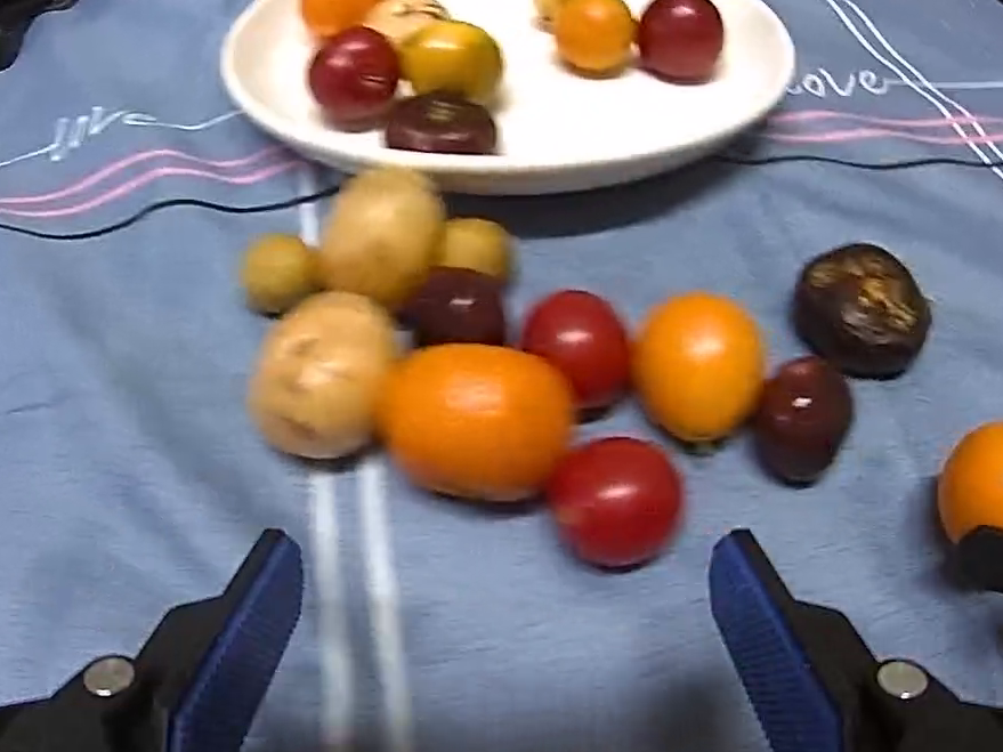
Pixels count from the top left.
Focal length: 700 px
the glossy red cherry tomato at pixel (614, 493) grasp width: 30mm
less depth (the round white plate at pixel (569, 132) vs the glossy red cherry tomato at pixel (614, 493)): the glossy red cherry tomato
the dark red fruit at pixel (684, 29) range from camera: 273mm
